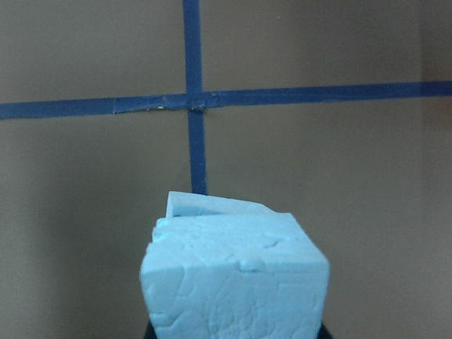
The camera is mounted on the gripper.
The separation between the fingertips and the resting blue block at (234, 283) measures 0.053 m.
